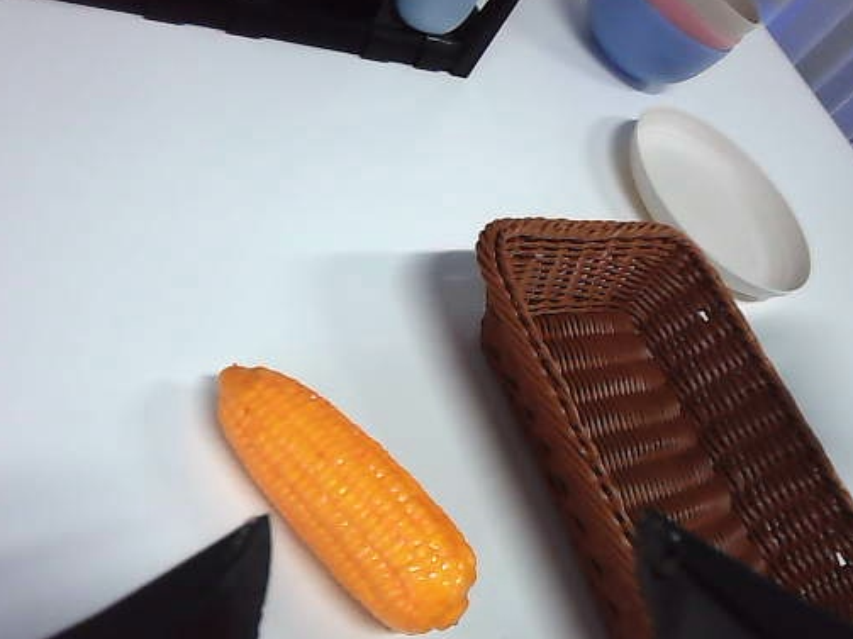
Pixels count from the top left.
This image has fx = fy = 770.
What's the distance between the basket @ <579, 468> and the white plate @ <723, 202>? Reply in plain English.
The segment joining the basket @ <579, 468> and the white plate @ <723, 202> has a length of 456mm.
Planning a pinch grasp on the corn @ <345, 497>: how wide is it? Reply in plain English.
The corn @ <345, 497> is roughly 50mm across.
Estimate how far from the lens the corn @ <345, 497> is. Reply in plain English.
The picture puts the corn @ <345, 497> at a depth of 296mm.
Given the basket @ <579, 468> and the white plate @ <723, 202>, return the one closer to the camera. Reply in plain English.
Between the basket @ <579, 468> and the white plate @ <723, 202>, the one more in the foreground is the basket.
Along whichever side is longest, how long is the corn @ <345, 497>? Reply in plain English.
Lengthwise, the corn @ <345, 497> comes in at around 140mm.
